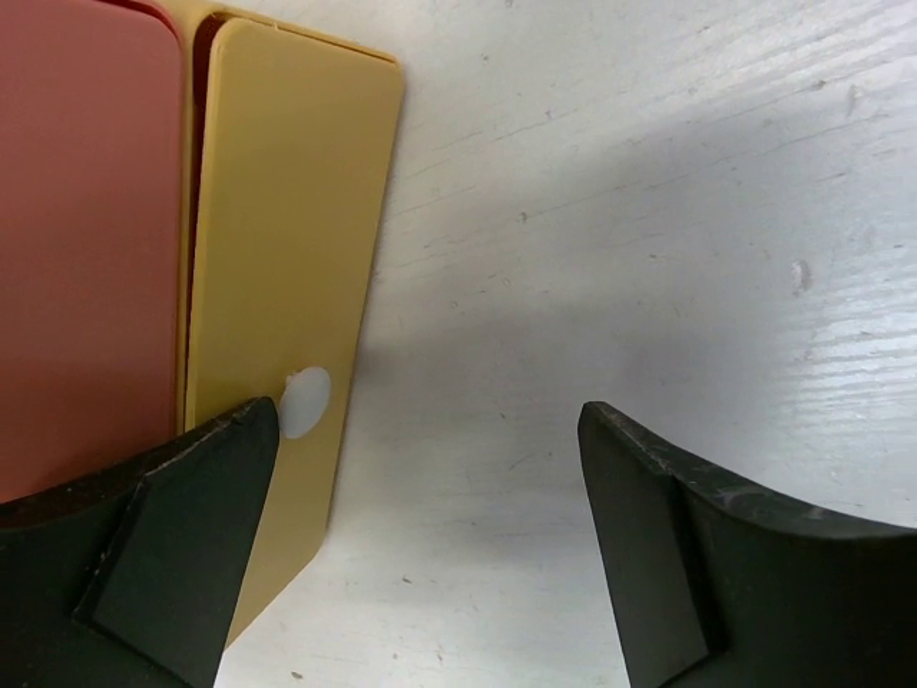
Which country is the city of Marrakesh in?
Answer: Marrakesh is in Morocco.
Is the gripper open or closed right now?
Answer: The gripper is open, with a wide gap between its fingers.
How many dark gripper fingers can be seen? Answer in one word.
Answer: Two
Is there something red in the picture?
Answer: Yes, on the left.
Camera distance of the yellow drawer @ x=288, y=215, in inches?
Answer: Looks like 4.9 inches.
